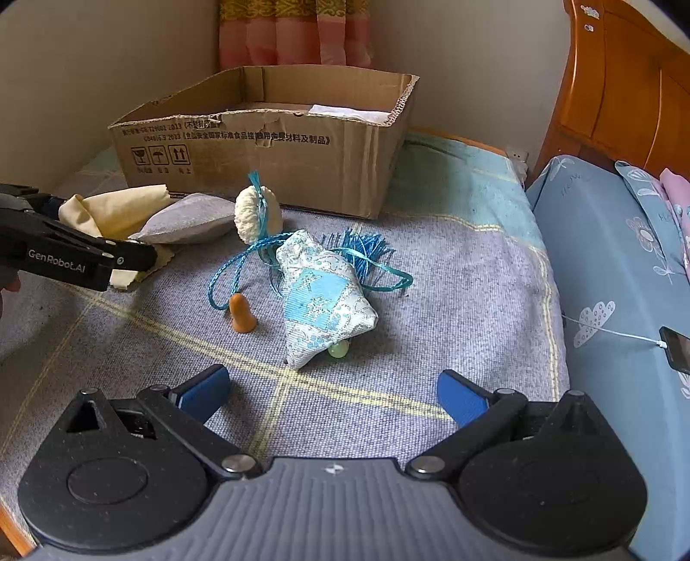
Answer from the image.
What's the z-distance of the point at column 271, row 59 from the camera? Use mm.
Roughly 556mm from the viewpoint.
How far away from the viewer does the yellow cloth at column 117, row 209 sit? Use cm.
Its depth is about 19.8cm.
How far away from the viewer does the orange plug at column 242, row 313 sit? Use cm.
Maybe 15.9cm.
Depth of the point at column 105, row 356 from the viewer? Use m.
It's roughly 0.151m from the lens.
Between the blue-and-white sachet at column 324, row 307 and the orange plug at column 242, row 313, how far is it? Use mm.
Just about 43mm.
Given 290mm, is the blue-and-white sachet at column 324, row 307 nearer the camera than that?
yes
